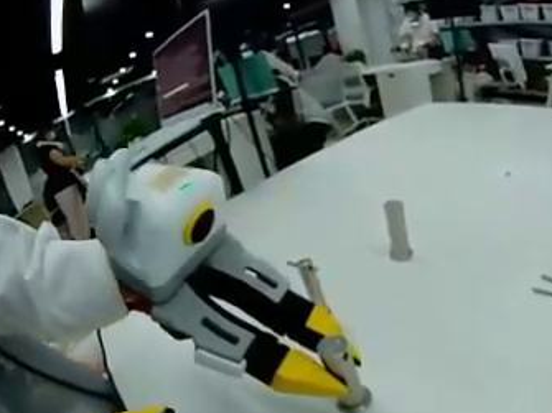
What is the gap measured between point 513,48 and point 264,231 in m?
5.001

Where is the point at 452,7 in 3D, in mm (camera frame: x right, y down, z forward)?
(1813, -2373, 3159)

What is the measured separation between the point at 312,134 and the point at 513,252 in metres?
2.311

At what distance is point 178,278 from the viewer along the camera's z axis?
0.672ft

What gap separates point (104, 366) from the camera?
0.359m

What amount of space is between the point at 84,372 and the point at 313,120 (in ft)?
8.083

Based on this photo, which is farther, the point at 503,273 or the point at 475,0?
the point at 475,0

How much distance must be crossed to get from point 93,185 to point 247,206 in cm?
49.3

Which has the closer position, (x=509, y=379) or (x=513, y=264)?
(x=509, y=379)

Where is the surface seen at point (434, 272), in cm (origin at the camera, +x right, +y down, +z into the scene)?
(15.7, 6.4, 32.0)

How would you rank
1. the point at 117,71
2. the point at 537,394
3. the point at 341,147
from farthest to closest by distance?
the point at 117,71, the point at 341,147, the point at 537,394

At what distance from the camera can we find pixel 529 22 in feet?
11.795

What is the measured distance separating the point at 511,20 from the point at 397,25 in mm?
1927

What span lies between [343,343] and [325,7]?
21.757 ft

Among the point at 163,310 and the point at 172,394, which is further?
the point at 172,394

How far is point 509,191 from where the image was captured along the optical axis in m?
0.416

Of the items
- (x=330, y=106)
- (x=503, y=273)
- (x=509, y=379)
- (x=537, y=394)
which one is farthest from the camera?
(x=330, y=106)

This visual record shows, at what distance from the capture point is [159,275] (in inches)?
7.36

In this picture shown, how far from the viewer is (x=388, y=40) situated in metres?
5.337

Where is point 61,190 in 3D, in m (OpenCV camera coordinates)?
(-2.278, -0.263, 3.206)

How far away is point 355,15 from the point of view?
5407 millimetres

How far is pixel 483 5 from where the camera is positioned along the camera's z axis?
4.087 meters

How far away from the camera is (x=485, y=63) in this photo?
385.3 centimetres
